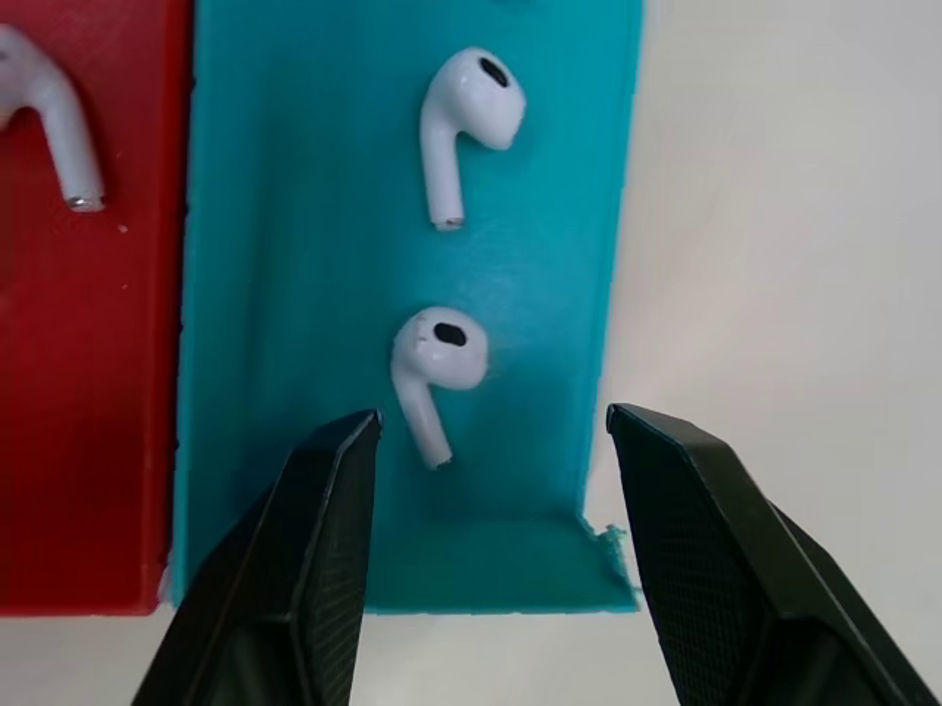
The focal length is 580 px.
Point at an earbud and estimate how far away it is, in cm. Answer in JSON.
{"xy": [427, 362], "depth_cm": 11.6}
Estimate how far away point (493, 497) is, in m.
0.130
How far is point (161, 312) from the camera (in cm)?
9.3
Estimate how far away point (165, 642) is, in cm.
5.7
